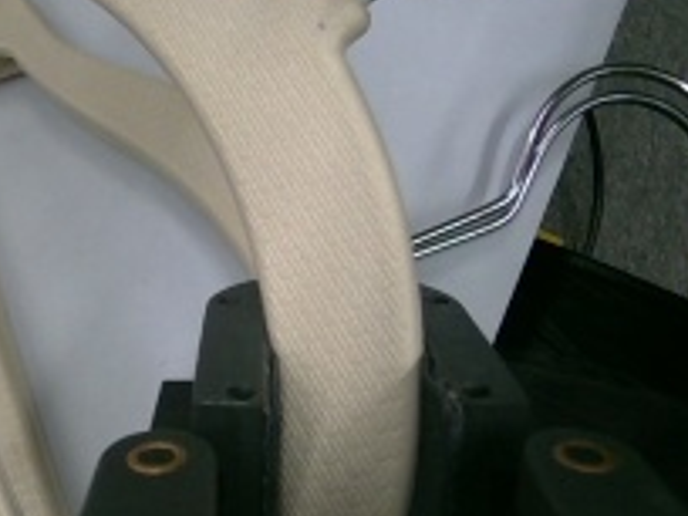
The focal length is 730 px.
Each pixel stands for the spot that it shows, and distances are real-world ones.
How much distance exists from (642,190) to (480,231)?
65.6 cm

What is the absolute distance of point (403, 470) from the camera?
7.2 centimetres

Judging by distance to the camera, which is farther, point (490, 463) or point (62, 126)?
point (62, 126)

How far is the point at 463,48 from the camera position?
0.16 metres

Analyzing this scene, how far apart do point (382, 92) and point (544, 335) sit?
0.17 meters

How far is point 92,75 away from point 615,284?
0.24 m

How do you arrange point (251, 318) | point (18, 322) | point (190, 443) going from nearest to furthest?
point (190, 443), point (251, 318), point (18, 322)

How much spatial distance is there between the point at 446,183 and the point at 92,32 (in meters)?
0.08

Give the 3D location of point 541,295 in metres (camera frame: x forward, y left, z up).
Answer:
(0.307, -0.078, -0.016)

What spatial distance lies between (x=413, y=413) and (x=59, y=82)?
0.367 ft

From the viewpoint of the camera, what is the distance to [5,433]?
0.397 feet

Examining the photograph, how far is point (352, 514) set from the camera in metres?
0.07

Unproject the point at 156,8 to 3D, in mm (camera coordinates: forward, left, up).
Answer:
(83, 22, 29)

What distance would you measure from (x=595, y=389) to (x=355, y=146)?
0.614 feet

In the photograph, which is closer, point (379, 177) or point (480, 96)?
point (379, 177)

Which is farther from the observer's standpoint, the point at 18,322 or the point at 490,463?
the point at 18,322

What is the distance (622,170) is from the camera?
2.464ft

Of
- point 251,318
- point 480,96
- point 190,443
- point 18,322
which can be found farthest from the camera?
point 480,96

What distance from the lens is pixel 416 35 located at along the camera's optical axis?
0.536 ft

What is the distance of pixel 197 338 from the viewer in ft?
0.43

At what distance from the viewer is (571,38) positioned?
0.550 feet

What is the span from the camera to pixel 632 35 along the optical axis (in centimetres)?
81.0

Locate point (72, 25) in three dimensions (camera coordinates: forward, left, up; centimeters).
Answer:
(15.5, 5.9, 5.1)
